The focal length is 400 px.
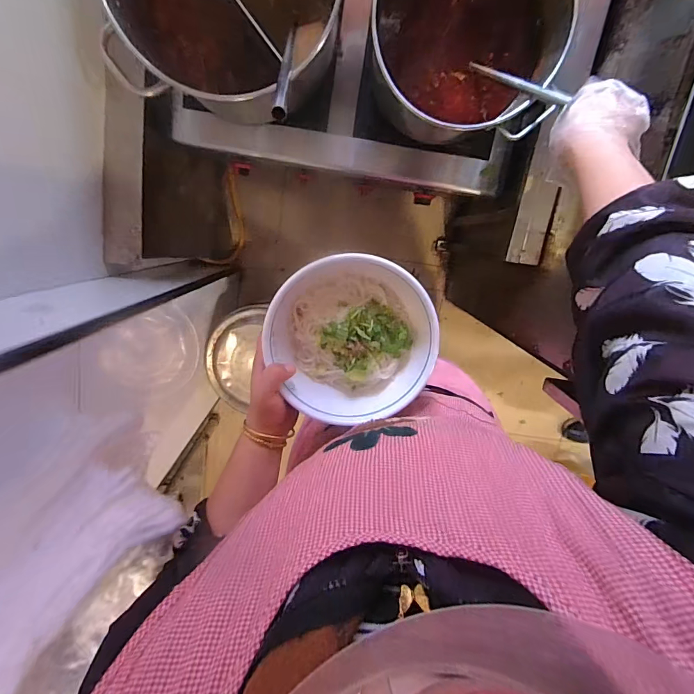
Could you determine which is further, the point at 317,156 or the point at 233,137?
the point at 317,156

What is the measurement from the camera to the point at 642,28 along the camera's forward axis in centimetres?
58.8

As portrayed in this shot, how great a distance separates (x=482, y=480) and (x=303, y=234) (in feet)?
3.673

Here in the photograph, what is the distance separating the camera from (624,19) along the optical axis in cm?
61.5

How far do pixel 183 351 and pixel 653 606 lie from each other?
1.014 metres

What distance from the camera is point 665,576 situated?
0.183 metres

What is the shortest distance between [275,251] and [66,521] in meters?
1.033

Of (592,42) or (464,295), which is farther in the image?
(464,295)

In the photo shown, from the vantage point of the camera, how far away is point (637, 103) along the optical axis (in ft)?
1.504

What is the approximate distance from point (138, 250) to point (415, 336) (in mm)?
656

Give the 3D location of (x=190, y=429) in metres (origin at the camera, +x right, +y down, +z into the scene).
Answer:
(-0.419, 0.219, 1.060)

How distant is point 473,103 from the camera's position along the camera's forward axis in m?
0.710

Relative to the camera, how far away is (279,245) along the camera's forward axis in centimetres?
127.8

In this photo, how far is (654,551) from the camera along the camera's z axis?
19.4cm

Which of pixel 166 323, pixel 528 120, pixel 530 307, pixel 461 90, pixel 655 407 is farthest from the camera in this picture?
pixel 166 323

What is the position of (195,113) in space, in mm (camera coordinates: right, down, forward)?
(-310, -480, 804)

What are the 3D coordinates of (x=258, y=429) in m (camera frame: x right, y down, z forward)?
(-0.099, 0.092, 0.443)

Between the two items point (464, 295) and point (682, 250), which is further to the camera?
point (464, 295)

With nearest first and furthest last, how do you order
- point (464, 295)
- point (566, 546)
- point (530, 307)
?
point (566, 546) → point (530, 307) → point (464, 295)

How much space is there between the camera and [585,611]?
0.607ft

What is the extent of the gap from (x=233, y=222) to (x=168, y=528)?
3.444ft

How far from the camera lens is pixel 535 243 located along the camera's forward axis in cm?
77.4

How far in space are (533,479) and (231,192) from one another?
120.7 cm
